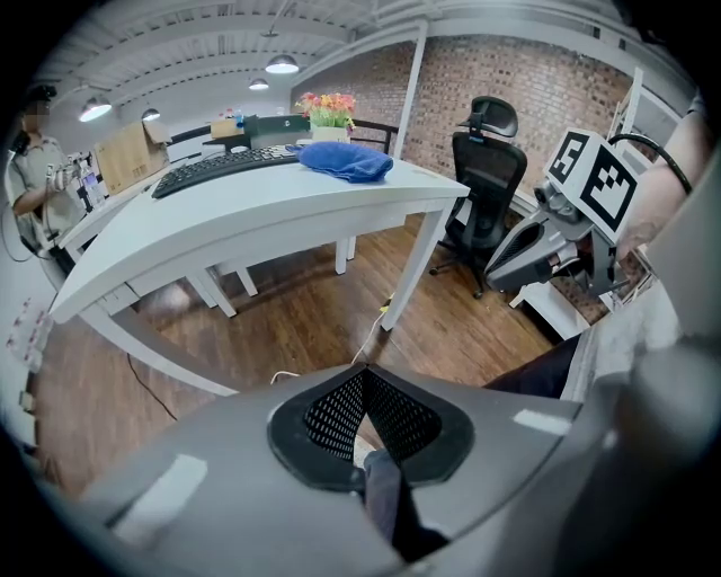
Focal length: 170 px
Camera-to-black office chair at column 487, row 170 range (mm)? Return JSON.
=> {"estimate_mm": 665}
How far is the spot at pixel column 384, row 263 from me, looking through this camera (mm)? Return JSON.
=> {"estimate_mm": 1287}
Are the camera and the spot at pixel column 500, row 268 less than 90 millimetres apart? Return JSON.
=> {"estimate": false}
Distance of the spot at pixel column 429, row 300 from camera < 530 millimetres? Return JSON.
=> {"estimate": false}
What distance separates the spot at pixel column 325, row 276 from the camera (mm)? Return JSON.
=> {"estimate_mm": 1118}
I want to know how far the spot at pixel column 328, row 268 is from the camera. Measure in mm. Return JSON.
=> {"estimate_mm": 1170}
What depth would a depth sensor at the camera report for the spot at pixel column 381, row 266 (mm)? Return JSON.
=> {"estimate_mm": 1255}
